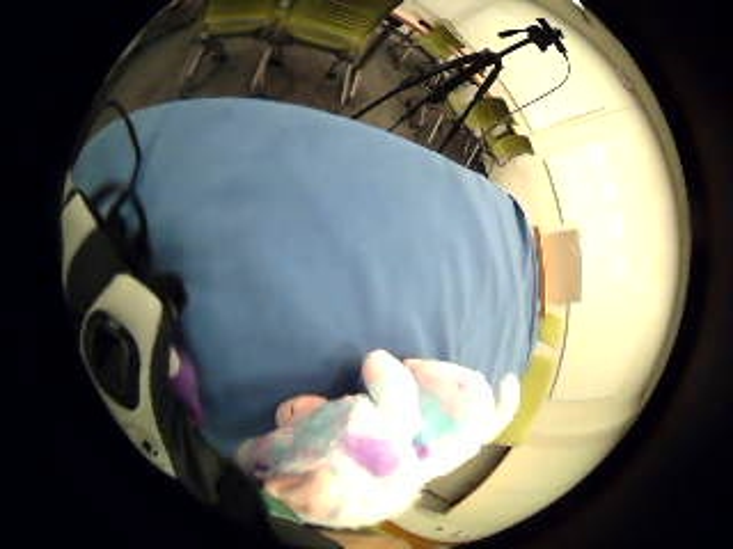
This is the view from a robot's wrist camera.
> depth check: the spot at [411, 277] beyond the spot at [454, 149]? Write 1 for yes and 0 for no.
0
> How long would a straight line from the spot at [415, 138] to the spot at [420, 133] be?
0.4 ft
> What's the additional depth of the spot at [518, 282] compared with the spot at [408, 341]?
0.5 ft
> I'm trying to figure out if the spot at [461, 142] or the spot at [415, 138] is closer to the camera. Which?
the spot at [415, 138]
